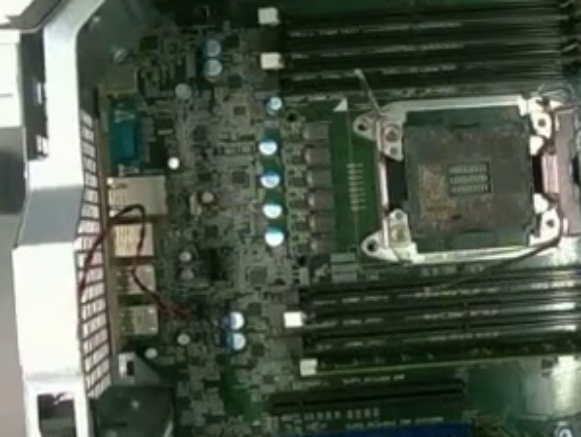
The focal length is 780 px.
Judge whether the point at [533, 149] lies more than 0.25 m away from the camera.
Yes.
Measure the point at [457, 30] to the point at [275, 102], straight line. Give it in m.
0.092
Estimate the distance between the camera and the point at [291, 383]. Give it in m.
0.358
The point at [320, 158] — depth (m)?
0.354
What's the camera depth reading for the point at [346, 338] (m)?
0.356
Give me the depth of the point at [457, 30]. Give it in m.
0.362
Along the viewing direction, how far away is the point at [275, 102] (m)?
0.352
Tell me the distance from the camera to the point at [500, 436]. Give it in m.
0.349
